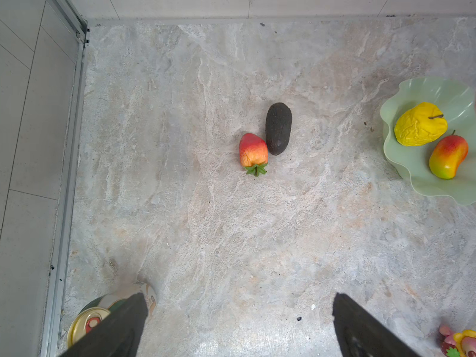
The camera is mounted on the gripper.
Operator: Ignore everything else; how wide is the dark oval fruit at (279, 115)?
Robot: 1.8 inches
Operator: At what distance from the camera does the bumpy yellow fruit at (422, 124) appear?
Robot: 15.0 inches
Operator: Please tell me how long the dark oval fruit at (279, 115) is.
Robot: 3.7 inches
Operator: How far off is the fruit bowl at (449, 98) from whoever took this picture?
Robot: 16.1 inches
